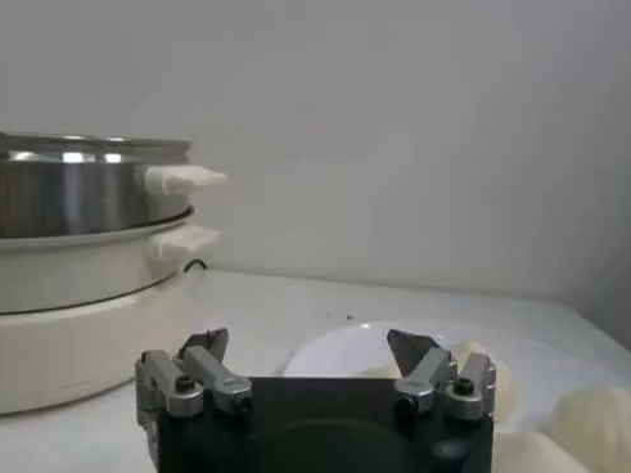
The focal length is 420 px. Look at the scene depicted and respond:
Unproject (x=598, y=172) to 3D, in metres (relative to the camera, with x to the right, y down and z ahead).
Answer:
(0.408, -0.092, 0.631)

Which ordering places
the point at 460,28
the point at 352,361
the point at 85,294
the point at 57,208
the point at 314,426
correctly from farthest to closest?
the point at 460,28, the point at 352,361, the point at 85,294, the point at 57,208, the point at 314,426

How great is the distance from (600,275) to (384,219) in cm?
33.6

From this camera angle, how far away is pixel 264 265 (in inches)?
28.98

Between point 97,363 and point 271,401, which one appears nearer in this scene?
point 271,401

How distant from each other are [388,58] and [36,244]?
543mm

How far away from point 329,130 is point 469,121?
0.210m

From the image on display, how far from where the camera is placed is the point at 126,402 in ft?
1.111

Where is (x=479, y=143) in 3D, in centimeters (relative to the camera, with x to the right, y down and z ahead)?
(24.4, -13.8, 64.1)

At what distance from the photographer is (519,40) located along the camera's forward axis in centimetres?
60.2

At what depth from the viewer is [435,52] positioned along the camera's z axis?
0.619 metres

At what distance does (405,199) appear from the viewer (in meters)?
0.675

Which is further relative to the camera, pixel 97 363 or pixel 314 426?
pixel 97 363

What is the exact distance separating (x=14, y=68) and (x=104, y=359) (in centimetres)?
64.8

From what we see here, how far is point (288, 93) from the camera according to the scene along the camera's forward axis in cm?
67.3

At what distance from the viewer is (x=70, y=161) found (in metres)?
0.270

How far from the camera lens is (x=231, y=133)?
69.5 centimetres

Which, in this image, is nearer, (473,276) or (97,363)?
(97,363)

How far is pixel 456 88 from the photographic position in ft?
2.056

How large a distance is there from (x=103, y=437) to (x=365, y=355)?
0.249 m

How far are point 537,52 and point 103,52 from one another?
26.44 inches

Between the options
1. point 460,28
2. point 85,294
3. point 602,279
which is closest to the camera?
point 85,294

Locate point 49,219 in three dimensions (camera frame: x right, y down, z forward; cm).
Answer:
(-17.7, -1.2, 26.8)
